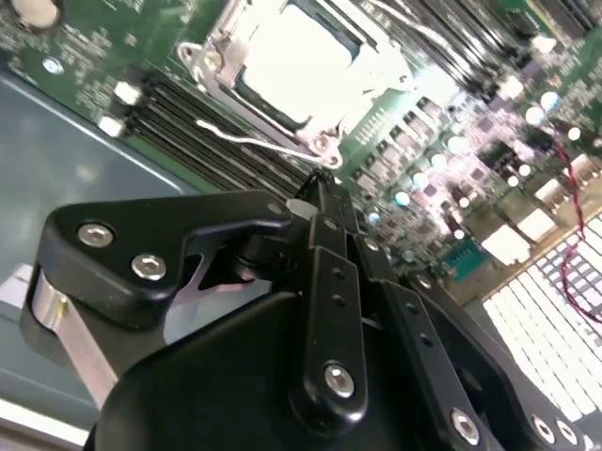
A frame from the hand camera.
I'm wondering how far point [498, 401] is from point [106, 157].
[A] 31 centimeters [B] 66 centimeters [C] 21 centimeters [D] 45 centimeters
[C] 21 centimeters

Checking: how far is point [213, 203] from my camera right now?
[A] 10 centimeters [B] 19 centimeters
[A] 10 centimeters

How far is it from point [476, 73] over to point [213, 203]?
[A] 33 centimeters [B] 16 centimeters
[B] 16 centimeters

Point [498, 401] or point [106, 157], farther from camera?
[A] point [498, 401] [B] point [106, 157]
[B] point [106, 157]

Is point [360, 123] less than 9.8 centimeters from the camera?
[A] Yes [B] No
[B] No

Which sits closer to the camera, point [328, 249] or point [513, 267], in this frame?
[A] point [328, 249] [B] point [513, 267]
[A] point [328, 249]

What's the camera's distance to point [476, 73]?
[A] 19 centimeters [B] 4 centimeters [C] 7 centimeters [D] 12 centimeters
[A] 19 centimeters

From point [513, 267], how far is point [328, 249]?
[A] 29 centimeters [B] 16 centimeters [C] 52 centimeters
[B] 16 centimeters

